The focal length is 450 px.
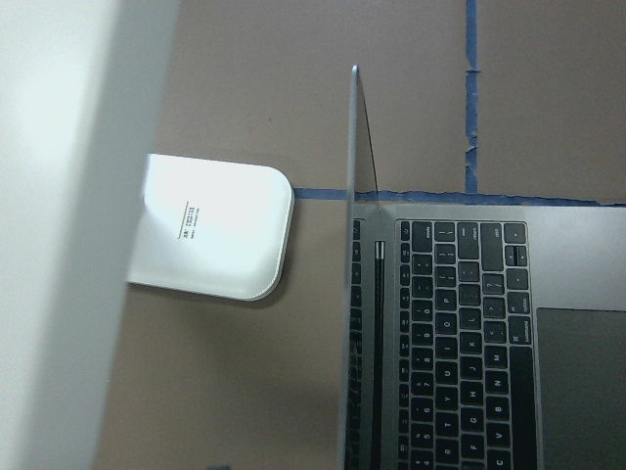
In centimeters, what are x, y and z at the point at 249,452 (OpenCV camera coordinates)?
(-5.1, 17.3, 36.5)

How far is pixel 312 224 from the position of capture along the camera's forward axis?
0.41 m

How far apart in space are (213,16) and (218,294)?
0.969 ft

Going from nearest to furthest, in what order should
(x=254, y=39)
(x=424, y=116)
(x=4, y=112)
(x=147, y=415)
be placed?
1. (x=4, y=112)
2. (x=147, y=415)
3. (x=424, y=116)
4. (x=254, y=39)

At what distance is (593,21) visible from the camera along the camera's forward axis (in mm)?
419

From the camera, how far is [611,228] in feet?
1.21

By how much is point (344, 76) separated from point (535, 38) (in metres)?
0.18

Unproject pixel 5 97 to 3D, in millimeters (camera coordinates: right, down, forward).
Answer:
(-100, -46, 147)

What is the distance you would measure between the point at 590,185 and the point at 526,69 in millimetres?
121

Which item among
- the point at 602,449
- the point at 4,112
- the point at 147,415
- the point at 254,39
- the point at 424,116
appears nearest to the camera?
the point at 4,112

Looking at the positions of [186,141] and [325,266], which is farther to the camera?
[186,141]

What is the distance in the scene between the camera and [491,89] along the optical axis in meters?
0.42

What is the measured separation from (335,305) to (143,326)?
171 millimetres

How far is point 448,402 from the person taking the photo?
35.2cm

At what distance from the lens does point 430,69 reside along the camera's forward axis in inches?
16.87

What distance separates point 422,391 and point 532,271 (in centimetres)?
13.1

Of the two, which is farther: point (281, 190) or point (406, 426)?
point (281, 190)

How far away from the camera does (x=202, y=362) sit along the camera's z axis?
15.26 inches

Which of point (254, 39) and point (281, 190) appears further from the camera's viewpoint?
point (254, 39)

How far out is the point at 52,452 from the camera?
0.467 ft

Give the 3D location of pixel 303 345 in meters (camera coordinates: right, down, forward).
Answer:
(-0.008, 0.090, 0.381)

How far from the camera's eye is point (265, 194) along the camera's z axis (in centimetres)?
40.1

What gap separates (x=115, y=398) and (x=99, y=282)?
0.28 metres
